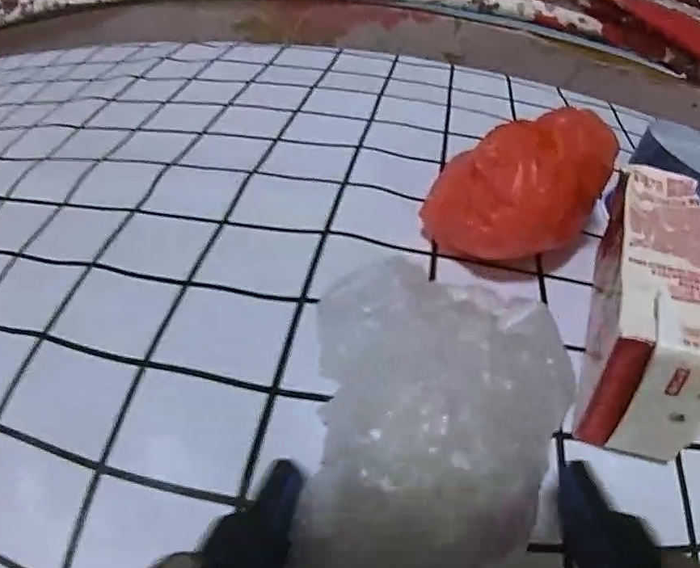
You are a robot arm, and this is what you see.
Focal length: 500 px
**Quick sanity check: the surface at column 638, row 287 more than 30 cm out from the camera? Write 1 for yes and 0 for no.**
0

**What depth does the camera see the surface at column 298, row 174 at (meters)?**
0.238 m

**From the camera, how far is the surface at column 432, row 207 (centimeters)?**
19.5 cm

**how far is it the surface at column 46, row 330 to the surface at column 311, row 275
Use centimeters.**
10.5 cm

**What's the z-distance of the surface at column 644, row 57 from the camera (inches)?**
15.3 in

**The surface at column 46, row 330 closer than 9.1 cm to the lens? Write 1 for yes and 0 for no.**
0

